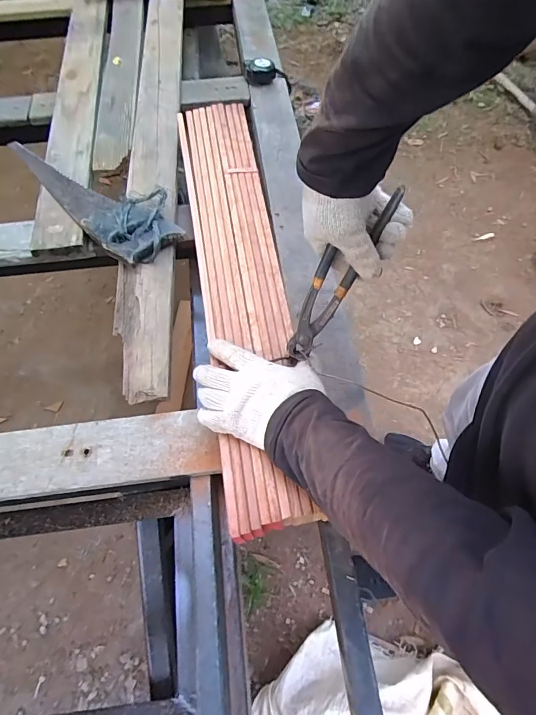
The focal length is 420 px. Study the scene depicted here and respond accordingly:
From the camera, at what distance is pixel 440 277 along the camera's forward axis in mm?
1616

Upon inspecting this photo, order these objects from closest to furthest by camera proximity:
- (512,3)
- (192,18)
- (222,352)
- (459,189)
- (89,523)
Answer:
(512,3) → (222,352) → (89,523) → (192,18) → (459,189)

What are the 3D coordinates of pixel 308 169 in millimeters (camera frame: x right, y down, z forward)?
(39, -179, 399)

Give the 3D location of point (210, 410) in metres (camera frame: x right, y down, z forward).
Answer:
(-0.069, 0.063, 0.498)

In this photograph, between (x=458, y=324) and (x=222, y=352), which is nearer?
(x=222, y=352)

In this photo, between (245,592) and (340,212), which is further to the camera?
(245,592)

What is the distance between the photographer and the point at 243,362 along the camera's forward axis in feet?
1.662

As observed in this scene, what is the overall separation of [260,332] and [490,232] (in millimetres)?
1549

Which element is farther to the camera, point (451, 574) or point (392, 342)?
point (392, 342)

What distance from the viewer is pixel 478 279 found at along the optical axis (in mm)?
1616

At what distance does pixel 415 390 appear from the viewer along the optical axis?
1.386 metres

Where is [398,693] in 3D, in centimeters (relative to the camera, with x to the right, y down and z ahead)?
(27.7, 71.1, 88.8)

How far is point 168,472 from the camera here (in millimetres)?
547

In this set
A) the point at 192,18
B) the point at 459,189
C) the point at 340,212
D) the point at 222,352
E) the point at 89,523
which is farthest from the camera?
the point at 459,189

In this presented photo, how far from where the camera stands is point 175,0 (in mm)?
1144

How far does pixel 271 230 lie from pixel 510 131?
205.4 centimetres

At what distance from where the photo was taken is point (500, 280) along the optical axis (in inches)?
63.64

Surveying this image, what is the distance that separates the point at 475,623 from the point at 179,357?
5.039ft

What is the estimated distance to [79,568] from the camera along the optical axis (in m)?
1.183

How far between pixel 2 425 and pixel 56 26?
4.196 feet

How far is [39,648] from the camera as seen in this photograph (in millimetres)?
1097

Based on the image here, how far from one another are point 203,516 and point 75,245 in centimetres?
50.2

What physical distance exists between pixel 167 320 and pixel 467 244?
1.489 metres
